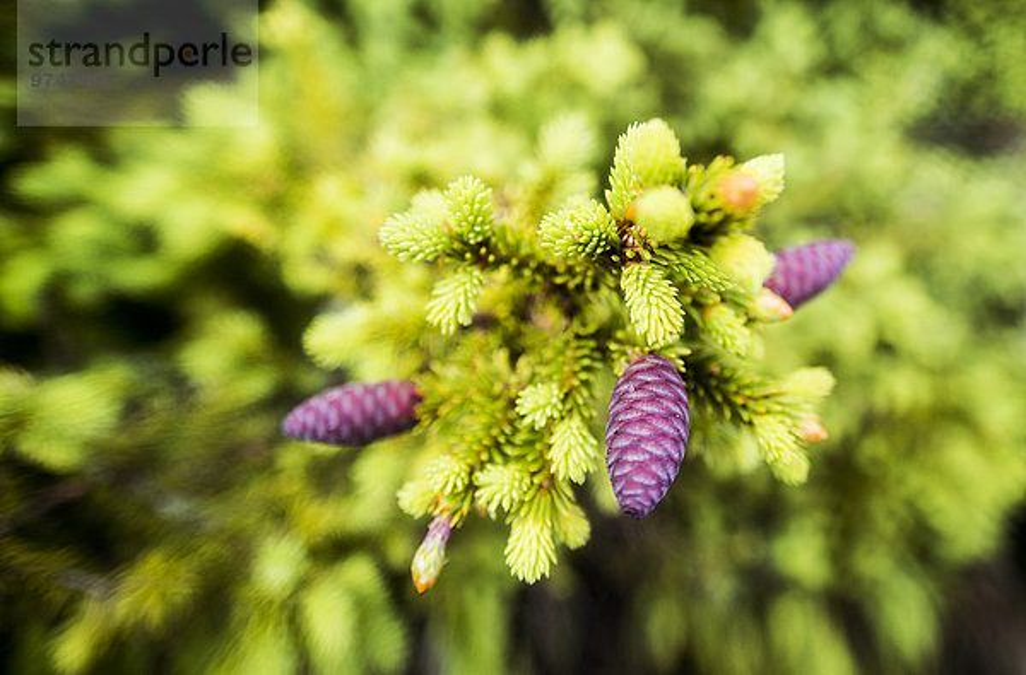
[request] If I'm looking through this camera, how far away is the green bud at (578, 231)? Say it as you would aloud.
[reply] fifteen centimetres
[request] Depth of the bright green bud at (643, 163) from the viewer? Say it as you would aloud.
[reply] fifteen centimetres
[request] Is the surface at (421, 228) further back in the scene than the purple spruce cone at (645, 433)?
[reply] yes
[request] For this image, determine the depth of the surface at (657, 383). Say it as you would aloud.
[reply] fifteen centimetres
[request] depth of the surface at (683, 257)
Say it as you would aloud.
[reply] fifteen centimetres
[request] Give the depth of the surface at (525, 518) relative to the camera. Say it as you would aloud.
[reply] fifteen centimetres
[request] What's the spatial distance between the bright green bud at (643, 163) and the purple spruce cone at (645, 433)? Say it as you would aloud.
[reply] six centimetres
